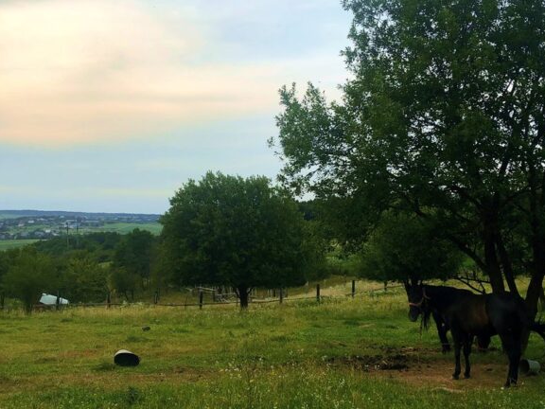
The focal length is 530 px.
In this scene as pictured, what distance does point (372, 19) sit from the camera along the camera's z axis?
1376 centimetres

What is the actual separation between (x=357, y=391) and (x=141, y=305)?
35713 mm

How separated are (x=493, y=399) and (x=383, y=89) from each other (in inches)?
265

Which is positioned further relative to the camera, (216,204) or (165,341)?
(216,204)

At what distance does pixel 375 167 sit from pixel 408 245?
3.19 m

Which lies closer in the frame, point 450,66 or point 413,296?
point 450,66

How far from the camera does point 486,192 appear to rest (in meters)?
10.7

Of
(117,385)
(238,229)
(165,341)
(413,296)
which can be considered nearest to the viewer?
(117,385)

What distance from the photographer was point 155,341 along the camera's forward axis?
63.9 feet

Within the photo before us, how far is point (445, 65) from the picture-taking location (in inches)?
457

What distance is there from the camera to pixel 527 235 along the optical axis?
12.1m

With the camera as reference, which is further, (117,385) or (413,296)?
(413,296)

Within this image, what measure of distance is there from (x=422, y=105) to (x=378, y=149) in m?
1.34

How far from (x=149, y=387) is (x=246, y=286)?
3054 cm

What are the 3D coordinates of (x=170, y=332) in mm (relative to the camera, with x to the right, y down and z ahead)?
(-4257, 5367, 22157)

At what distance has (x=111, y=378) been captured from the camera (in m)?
12.2

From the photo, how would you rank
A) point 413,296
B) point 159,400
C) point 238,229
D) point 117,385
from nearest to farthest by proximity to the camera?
1. point 159,400
2. point 117,385
3. point 413,296
4. point 238,229

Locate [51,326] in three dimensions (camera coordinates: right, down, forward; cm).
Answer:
(-1097, 604, 2626)

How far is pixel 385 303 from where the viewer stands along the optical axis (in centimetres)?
3035

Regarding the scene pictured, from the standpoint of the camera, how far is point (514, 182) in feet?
36.2

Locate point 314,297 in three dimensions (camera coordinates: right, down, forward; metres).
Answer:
(3.62, 8.01, 45.54)

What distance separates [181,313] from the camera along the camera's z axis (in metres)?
29.8

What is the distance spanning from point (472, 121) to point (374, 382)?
17.4 ft
